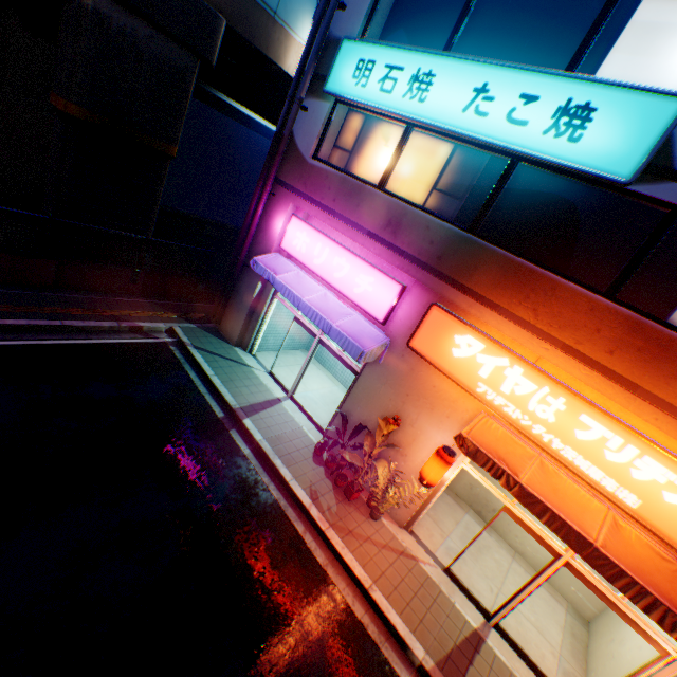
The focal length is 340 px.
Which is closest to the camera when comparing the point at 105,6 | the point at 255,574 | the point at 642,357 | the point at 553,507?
the point at 642,357

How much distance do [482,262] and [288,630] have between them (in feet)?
25.0

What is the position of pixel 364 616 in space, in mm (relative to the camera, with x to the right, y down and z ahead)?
(496, 5313, 6477)

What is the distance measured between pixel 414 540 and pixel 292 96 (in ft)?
41.0

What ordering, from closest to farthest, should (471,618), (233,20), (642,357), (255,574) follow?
(642,357) < (255,574) < (471,618) < (233,20)

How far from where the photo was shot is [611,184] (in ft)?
18.5

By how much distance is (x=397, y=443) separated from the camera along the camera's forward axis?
28.0 feet

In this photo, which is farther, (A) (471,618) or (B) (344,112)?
(B) (344,112)

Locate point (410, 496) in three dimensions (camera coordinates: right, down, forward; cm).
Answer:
(171, 372, 797)

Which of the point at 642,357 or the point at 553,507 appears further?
the point at 553,507

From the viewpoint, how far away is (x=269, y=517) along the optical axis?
7.36 metres

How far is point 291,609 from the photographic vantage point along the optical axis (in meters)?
6.02

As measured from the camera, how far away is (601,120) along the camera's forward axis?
5641 mm

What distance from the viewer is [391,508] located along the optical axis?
8.64 meters

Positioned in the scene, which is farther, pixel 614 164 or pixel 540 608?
pixel 540 608

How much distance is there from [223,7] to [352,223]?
9.09 meters

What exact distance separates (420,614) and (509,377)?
5081 mm

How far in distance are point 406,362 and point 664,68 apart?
6.90 m

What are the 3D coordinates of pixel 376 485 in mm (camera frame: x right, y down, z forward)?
(947, 3696, 8539)

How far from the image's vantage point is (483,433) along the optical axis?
6.86m

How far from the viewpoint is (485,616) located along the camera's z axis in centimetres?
741

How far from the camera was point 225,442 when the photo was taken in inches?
339

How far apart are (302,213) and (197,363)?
5721 millimetres
